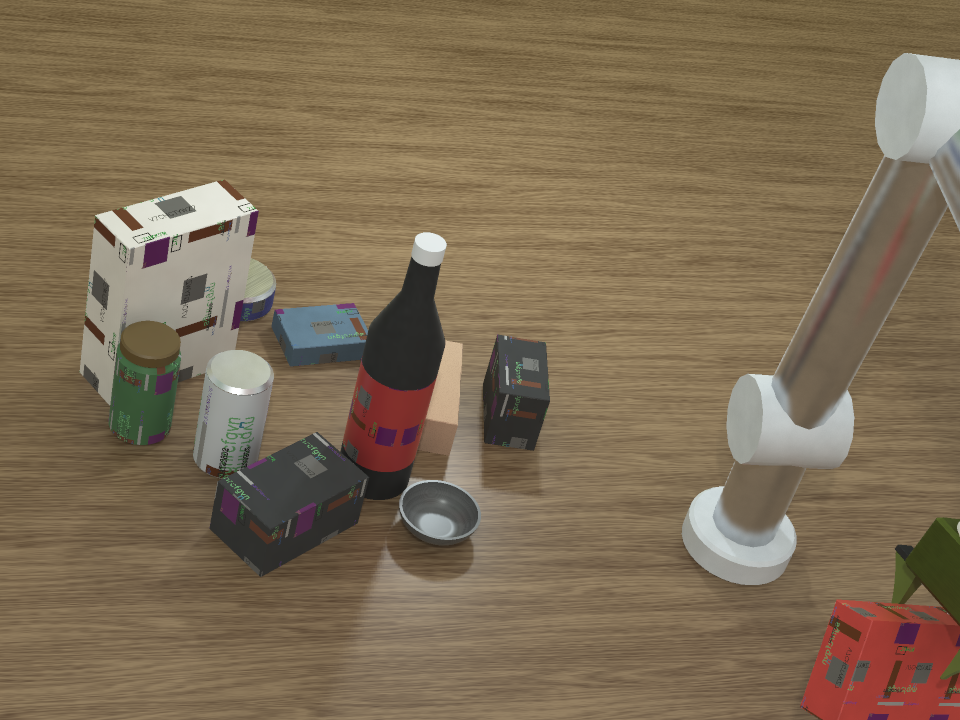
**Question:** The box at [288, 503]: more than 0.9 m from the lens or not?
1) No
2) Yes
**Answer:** 2

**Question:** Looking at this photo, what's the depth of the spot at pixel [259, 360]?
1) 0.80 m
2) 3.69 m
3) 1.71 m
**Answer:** 3

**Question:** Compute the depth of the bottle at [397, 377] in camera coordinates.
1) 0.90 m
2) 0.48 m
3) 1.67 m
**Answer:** 3

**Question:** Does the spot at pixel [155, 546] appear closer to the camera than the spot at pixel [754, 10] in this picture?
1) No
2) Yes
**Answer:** 2

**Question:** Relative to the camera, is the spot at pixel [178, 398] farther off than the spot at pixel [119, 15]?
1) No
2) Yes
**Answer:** 1

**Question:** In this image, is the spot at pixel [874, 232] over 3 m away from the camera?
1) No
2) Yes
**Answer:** 1

